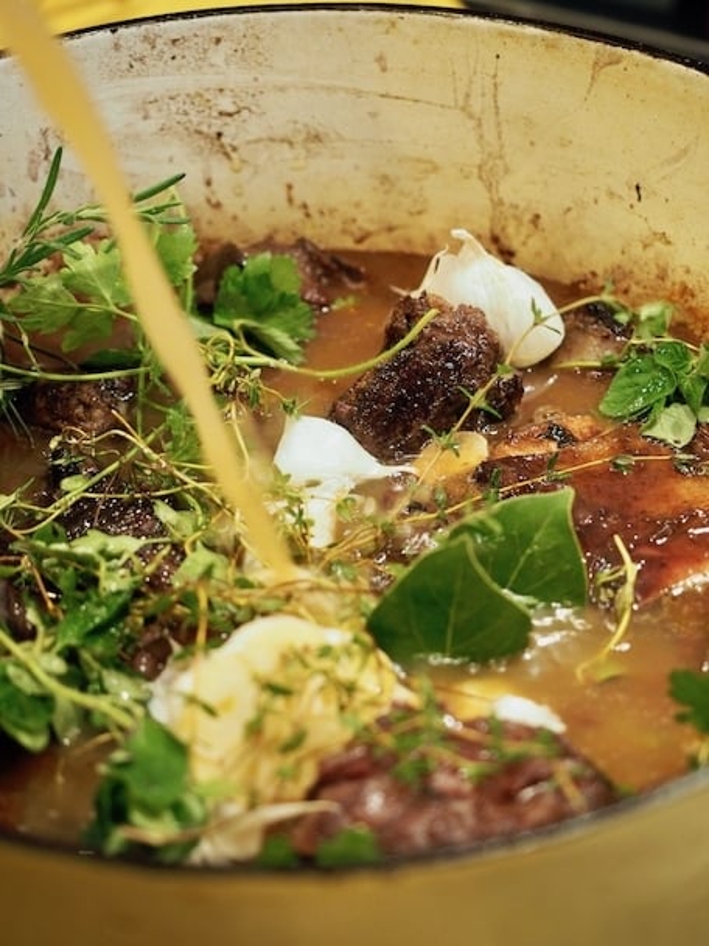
Can you tell whether the parsley leaf at (266, 305) is broader than 0.027 m? Write 1 for yes and 0 for no. Answer: 1
depth from camera for the browned meat chunk at (454, 791)
Round it. Answer: 0.51 m.
Report the longest visible dimension of the browned meat chunk at (454, 791). Round it. Answer: 0.08 m.
